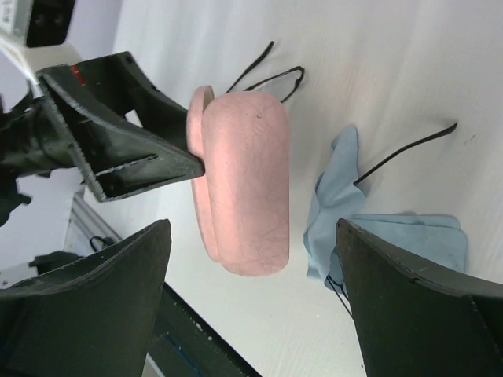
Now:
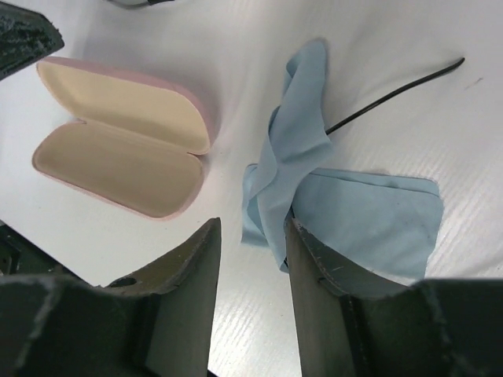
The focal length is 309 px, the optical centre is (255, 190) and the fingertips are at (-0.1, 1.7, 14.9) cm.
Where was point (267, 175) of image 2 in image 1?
[312, 215]
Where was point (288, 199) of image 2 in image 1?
[331, 233]
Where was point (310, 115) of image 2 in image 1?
[346, 174]
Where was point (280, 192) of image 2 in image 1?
[323, 228]
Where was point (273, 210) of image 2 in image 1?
[319, 239]
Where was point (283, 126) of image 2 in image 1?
[325, 184]
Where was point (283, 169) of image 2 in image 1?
[325, 211]
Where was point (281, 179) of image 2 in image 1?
[324, 218]
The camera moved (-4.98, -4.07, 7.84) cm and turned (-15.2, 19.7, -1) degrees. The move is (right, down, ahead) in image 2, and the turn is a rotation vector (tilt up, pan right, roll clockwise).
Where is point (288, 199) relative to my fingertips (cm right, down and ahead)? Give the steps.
In image 1: (331, 233)
Lens distortion: small
Without the rotation = (331, 233) rotated by (15.2, -19.7, 1) degrees = (222, 150)
Parallax in x = 222 - 288 = -66 px
Pixels from centre = 222 - 255 = -33 px
Depth = (focal length · move right - pixels from centre · move ahead) / parallax = (309 · (-4.98) - (-33) · 7.84) / (-66) = (-1538.82 - (-258.72)) / (-66) = -1280.1 / (-66) = 19.4 cm
Right of the camera = (x - centre x) · depth / focal length = (288 - 255) · 19.4 / 309 = 2.1 cm
Down from the camera = (y - centre y) · depth / focal length = (199 - 190) · 19.4 / 309 = 0.6 cm
From the fingertips = (right, down, depth) - fingertips = (2.1, 0.6, 19.4) - (-0.1, 1.7, 14.9) = (2.2, -1.1, 4.5) cm
Between the fingers? no
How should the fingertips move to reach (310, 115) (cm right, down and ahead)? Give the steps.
In image 1: (346, 174)
Lens distortion: small
Without the rotation = (346, 174) rotated by (15.2, -19.7, 1) degrees = (239, 91)
Parallax in x = 239 - 310 = -71 px
Pixels from centre = 239 - 255 = -16 px
Depth = (focal length · move right - pixels from centre · move ahead) / parallax = (309 · (-4.98) - (-16) · 7.84) / (-71) = (-1538.82 - (-125.44)) / (-71) = -1413.38 / (-71) = 19.9 cm
Right of the camera = (x - centre x) · depth / focal length = (310 - 255) · 19.9 / 309 = 3.5 cm
Down from the camera = (y - centre y) · depth / focal length = (115 - 190) · 19.9 / 309 = -4.8 cm
From the fingertips = (right, down, depth) - fingertips = (3.5, -4.8, 19.9) - (-0.1, 1.7, 14.9) = (3.6, -6.5, 5.0) cm
Between the fingers? no
